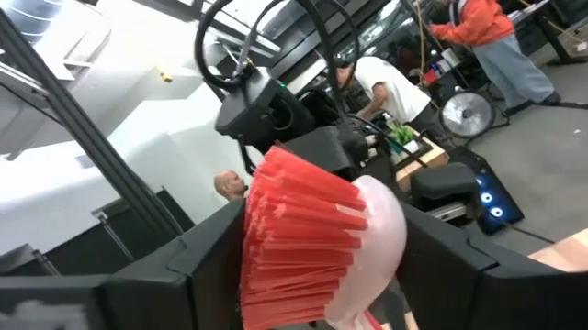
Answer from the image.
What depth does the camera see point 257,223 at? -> ~0.09 m
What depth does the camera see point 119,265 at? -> ~2.54 m
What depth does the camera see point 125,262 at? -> ~2.60 m
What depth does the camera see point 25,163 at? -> ~2.99 m
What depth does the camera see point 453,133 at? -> ~3.28 m
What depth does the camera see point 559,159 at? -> ~2.15 m
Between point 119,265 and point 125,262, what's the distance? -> ~0.06 m
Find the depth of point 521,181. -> ~2.21 m
